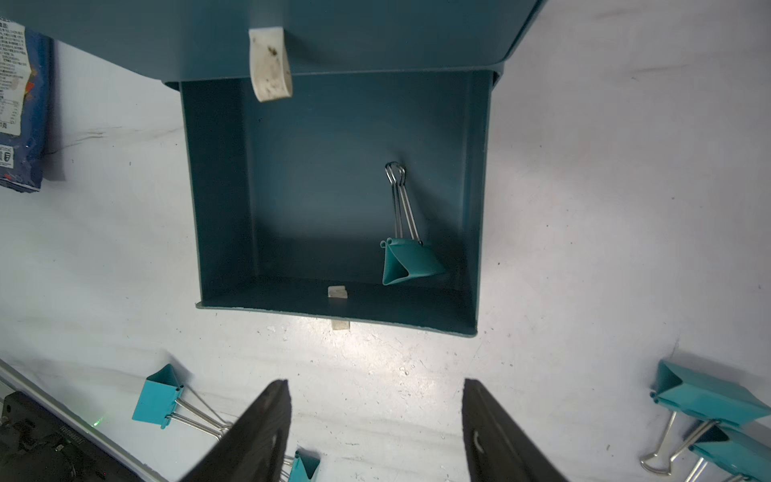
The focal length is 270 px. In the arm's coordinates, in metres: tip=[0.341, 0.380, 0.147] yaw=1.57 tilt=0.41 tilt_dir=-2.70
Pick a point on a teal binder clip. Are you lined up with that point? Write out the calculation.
Teal binder clip: pixel (410, 258)
Where the gripper would land: (398, 323)
Offset right in the image ≈ 0.005 m
Offset up in the image ≈ 0.030 m
Image right, in the arm's axes = (cos(yaw), sin(yaw)) = (cos(1.57), sin(1.57)) = (0.001, 1.000)
Image up, in the arm's axes = (-sin(yaw), cos(yaw)) = (-1.000, 0.001)
Move = offset right × image right + offset up × image up = 0.005 × (0.001, 1.000) + 0.030 × (-1.000, 0.001) = (-0.030, 0.005) m
Target = tip + move = (0.341, 0.380) + (-0.030, 0.005) = (0.311, 0.385) m
Distance to move = √((-0.030)² + 0.005²) = 0.030 m
Lined up (within 0.02 m)? 0.030 ≥ 0.02, so no
